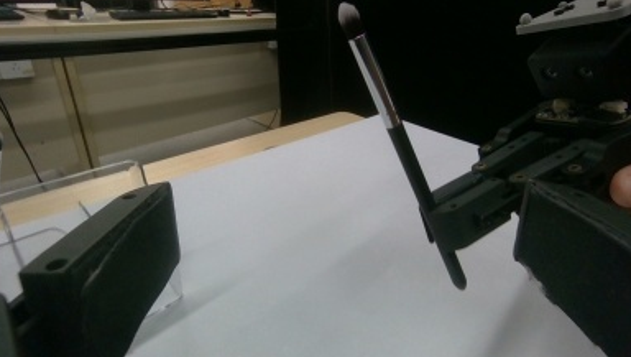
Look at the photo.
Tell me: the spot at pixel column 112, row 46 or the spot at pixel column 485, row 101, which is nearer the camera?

spot at pixel column 112, row 46

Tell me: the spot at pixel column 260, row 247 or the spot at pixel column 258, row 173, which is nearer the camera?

spot at pixel column 260, row 247

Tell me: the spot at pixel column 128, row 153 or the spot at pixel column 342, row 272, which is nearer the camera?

spot at pixel column 342, row 272

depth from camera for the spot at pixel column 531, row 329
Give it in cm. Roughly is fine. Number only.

28

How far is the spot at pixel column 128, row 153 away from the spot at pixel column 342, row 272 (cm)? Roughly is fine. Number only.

146

